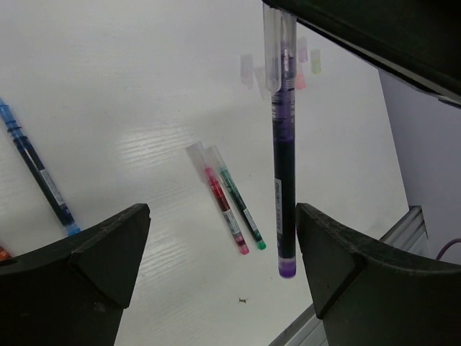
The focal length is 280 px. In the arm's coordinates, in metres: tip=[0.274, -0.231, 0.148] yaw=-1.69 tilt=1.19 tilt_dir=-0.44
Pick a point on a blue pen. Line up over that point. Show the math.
Blue pen: at (27, 153)
Going straight down, the gripper lands at: (132, 218)
Gap right in the image ≈ -0.085 m
Gap up in the image ≈ 0.045 m
Image right, in the arm's axes = (cos(yaw), sin(yaw)) = (cos(-1.69), sin(-1.69)) = (-0.119, -0.993)
Image up, in the arm's axes = (-sin(yaw), cos(yaw)) = (0.993, -0.119)
Move = gap right · image right + gap up · image up = -0.085 · (-0.119, -0.993) + 0.045 · (0.993, -0.119) = (0.055, 0.079) m
Goal = tip + move = (0.274, -0.231) + (0.055, 0.079) = (0.329, -0.152) m
Distance to move = √(0.055² + 0.079²) = 0.096 m
Lined up to begin with (within 0.02 m)? 0.096 ≥ 0.02, so no
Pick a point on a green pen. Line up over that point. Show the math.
Green pen: at (213, 154)
Going straight down, the gripper lands at: (132, 218)
Gap right in the image ≈ 0.087 m
Gap up in the image ≈ 0.074 m
Image right, in the arm's axes = (cos(yaw), sin(yaw)) = (cos(-1.69), sin(-1.69)) = (-0.119, -0.993)
Image up, in the arm's axes = (-sin(yaw), cos(yaw)) = (0.993, -0.119)
Move = gap right · image right + gap up · image up = 0.087 · (-0.119, -0.993) + 0.074 · (0.993, -0.119) = (0.063, -0.095) m
Goal = tip + move = (0.274, -0.231) + (0.063, -0.095) = (0.337, -0.326) m
Distance to move = √(0.063² + (-0.095)²) = 0.114 m
Lined up to begin with (within 0.02 m)? 0.114 ≥ 0.02, so no
